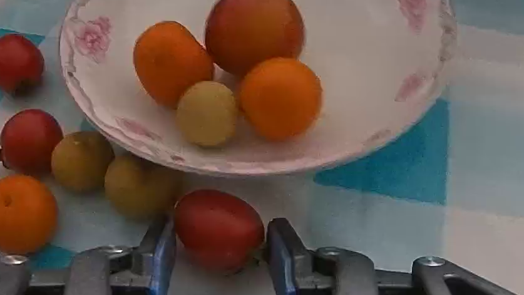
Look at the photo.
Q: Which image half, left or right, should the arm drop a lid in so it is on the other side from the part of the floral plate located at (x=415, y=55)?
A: Left.
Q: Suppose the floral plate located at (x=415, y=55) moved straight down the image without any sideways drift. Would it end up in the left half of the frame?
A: No.
